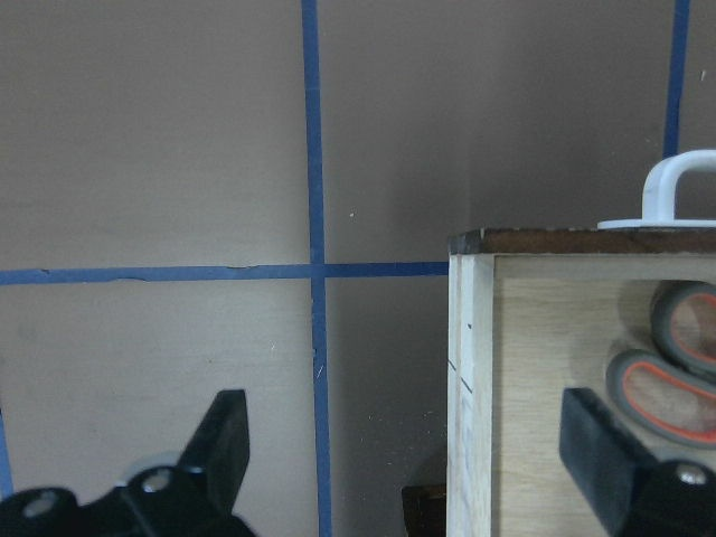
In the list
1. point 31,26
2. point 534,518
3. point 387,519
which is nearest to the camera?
point 534,518

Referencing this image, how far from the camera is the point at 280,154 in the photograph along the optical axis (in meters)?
0.351

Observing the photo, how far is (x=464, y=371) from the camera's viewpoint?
0.743 feet

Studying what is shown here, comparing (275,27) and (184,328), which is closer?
(275,27)

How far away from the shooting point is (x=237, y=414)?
0.133m

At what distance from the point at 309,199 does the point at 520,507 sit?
224 mm

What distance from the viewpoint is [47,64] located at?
0.340 m

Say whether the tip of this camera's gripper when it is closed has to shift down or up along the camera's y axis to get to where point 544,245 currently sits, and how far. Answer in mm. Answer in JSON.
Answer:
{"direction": "up", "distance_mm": 47}

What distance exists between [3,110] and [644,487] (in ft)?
1.346

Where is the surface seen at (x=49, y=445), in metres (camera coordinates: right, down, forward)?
(-0.235, 0.132, 0.385)

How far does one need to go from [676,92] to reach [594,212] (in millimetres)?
93

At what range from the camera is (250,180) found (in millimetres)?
354

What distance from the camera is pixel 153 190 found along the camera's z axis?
1.164ft

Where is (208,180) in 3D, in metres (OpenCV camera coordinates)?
(-0.107, -0.059, 0.354)

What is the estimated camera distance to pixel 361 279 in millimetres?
366

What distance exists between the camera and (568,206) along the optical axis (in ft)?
1.173

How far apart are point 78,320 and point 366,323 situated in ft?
0.668

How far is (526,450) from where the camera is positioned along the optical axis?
26.1 cm

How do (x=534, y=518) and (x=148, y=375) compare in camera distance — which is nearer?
(x=534, y=518)

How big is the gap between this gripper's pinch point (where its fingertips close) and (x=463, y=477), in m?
0.092

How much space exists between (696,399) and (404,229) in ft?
0.638

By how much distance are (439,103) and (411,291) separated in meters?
0.128

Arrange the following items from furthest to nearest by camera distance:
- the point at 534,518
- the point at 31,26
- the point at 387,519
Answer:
the point at 387,519 > the point at 31,26 > the point at 534,518

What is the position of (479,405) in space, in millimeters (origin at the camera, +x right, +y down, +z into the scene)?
(45, 56, 211)

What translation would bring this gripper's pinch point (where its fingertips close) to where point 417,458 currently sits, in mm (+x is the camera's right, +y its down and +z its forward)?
(26, 103, 229)

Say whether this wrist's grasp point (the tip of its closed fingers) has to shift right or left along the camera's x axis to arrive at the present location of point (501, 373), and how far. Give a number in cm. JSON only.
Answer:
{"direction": "right", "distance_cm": 5.6}

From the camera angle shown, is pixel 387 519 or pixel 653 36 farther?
pixel 387 519
